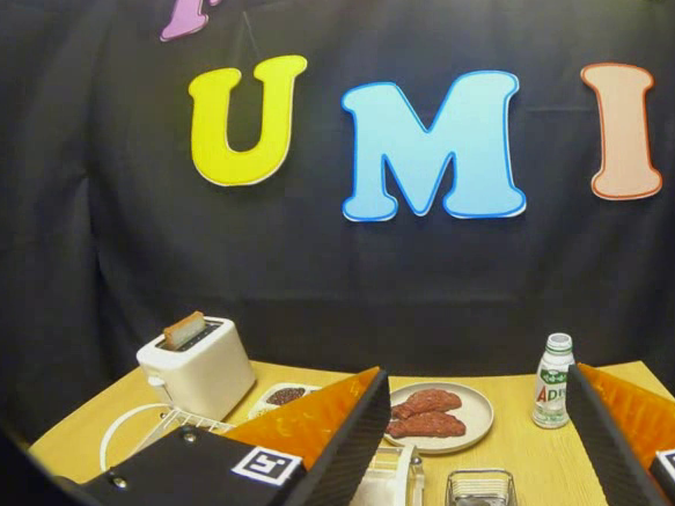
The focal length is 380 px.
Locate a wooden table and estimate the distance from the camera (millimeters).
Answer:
[540, 467], 387 millimeters

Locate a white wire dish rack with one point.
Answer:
[186,424]

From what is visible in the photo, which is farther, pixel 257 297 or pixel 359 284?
pixel 257 297

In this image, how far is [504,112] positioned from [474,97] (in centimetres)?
6.2

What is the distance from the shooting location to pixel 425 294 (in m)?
0.694

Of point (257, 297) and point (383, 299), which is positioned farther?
point (257, 297)

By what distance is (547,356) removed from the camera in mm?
442

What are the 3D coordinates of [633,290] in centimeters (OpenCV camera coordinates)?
(54.6, 9.6, 55.4)

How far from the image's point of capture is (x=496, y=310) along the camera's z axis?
654 mm

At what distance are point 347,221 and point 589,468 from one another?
0.619 m

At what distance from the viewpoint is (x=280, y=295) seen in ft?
2.627

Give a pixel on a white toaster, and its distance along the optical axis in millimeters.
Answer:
[197, 366], 581 millimeters

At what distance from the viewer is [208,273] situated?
852 mm

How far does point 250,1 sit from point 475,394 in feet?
3.463

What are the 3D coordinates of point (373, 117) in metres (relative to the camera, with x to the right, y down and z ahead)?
(0.053, -0.280, 0.654)

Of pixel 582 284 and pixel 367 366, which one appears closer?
pixel 582 284

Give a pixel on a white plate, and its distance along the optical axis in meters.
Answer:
[477,419], 0.524 meters

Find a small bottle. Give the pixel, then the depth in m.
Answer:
[552, 381], 0.428 m

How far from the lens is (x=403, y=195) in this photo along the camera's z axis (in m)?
0.666

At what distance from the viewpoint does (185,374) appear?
0.551 m

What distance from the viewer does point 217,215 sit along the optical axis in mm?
813

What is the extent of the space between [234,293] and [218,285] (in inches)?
1.86
